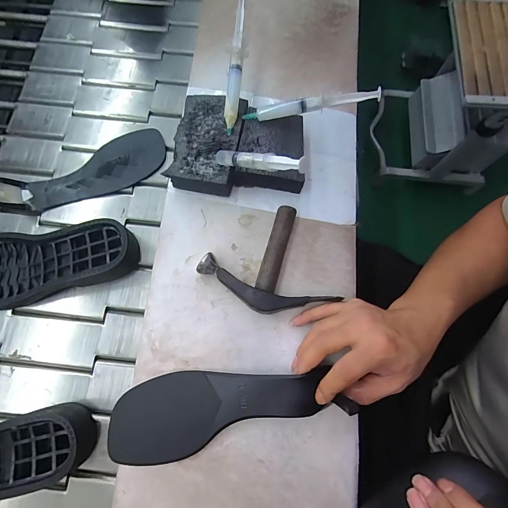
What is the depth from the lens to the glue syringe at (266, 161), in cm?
33.2
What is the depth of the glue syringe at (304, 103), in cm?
37.2
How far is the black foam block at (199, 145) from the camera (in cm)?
39.8
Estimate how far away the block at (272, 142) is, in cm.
39.2
